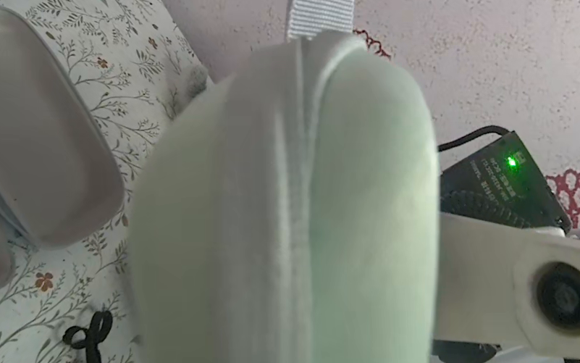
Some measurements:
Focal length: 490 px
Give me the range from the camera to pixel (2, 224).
Somewhere near 0.345 meters.
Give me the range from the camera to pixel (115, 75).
Somewhere near 0.527 meters.
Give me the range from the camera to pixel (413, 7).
Somewhere near 0.680 meters.
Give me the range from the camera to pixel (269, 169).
Somewhere near 0.061 meters.
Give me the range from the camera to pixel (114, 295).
Somewhere near 0.406 meters.
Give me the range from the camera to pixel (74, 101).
Somewhere near 0.412 meters.
